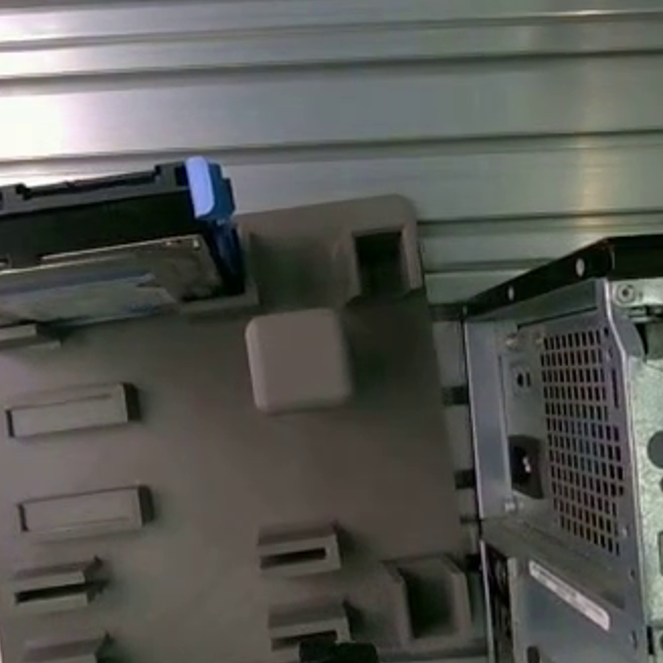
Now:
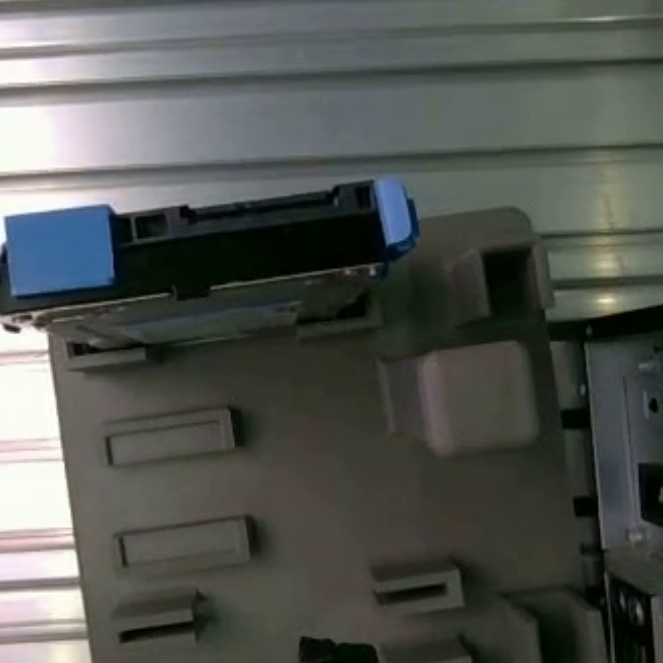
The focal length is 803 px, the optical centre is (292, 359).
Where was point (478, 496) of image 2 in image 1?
[362, 467]
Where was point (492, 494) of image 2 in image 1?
[376, 466]
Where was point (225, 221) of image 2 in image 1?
[56, 197]
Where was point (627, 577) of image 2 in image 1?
[493, 542]
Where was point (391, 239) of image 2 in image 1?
[198, 212]
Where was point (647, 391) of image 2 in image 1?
[515, 366]
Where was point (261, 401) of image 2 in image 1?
[157, 377]
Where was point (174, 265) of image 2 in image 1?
[9, 237]
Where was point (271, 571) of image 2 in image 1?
[165, 537]
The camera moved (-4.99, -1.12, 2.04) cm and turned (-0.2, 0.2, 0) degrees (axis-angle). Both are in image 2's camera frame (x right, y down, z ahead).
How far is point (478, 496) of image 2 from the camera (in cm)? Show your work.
In image 1: (362, 467)
Lens distortion: small
With the camera's turn undone = (362, 467) rotated by (0.2, -0.2, 0) degrees = (359, 464)
Parallax in x = 359 - 478 = -119 px
Pixels from centre = 359 - 292 = 67 px
Depth = (focal length * move right - pixels from centre * move ahead) / parallax = (803 * (-4.99) - 67 * 2.04) / (-119) = (-4006.97 - 136.68) / (-119) = -4143.65 / (-119) = 34.8 cm
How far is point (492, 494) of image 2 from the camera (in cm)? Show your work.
In image 1: (376, 466)
Lens distortion: small
With the camera's turn undone = (376, 466) rotated by (0.2, -0.2, 0) degrees = (373, 463)
Parallax in x = 373 - 492 = -119 px
Pixels from centre = 373 - 292 = 81 px
Depth = (focal length * move right - pixels from centre * move ahead) / parallax = (803 * (-4.99) - 81 * 2.04) / (-119) = (-4006.97 - 165.24) / (-119) = -4172.21 / (-119) = 35.1 cm
